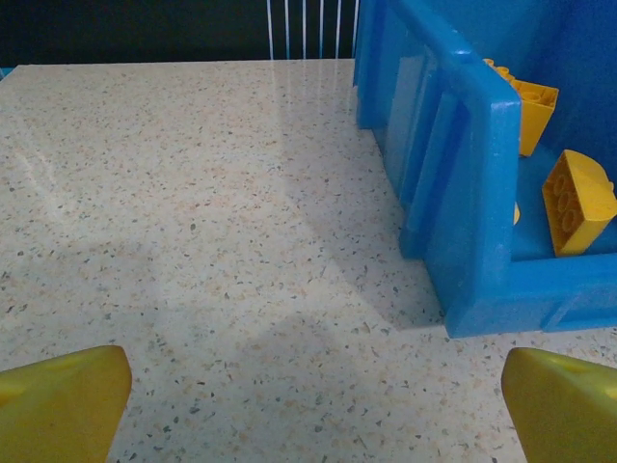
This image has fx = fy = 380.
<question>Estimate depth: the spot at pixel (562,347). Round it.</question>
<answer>It's roughly 0.18m from the lens.</answer>
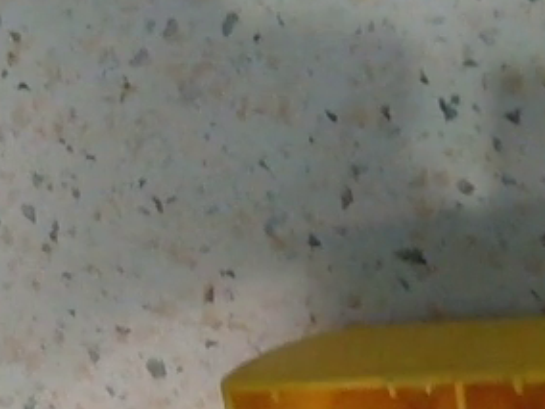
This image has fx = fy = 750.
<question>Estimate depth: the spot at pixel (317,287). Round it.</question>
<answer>It's roughly 0.12m from the lens.</answer>
